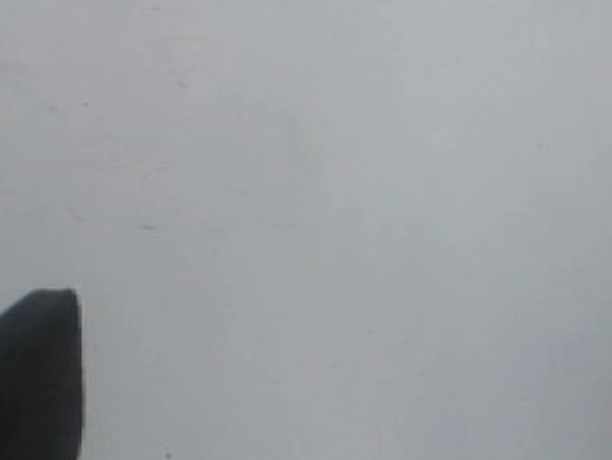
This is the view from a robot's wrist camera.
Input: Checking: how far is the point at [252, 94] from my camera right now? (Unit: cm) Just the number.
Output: 46.1
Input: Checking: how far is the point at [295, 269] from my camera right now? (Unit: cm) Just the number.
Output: 41.0
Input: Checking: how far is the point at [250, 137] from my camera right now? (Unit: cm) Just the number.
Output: 44.8
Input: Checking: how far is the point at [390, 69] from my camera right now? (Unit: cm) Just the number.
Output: 47.1
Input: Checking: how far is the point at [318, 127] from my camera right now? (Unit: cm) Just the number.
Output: 45.1
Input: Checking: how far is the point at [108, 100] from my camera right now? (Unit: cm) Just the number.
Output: 46.0
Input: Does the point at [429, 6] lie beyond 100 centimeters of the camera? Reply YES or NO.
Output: NO
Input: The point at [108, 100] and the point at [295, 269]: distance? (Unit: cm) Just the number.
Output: 12.8
